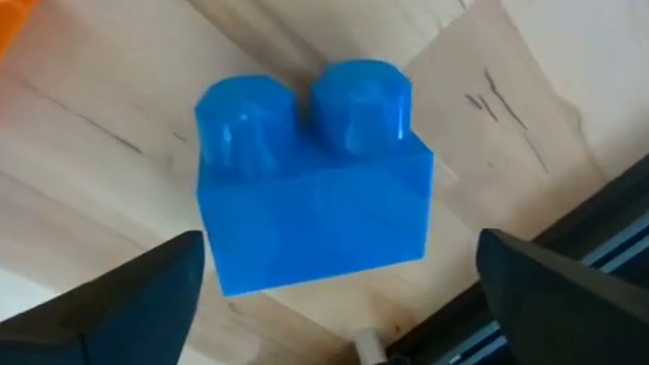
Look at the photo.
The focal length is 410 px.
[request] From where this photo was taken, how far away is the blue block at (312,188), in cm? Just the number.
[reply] 10.6
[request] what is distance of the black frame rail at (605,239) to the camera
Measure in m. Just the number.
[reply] 0.178
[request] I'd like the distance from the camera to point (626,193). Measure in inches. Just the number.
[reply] 6.9
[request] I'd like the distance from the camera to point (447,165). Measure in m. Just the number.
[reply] 0.155
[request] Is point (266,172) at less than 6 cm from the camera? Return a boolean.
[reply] False
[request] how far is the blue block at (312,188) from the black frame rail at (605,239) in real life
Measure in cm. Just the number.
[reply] 14.4
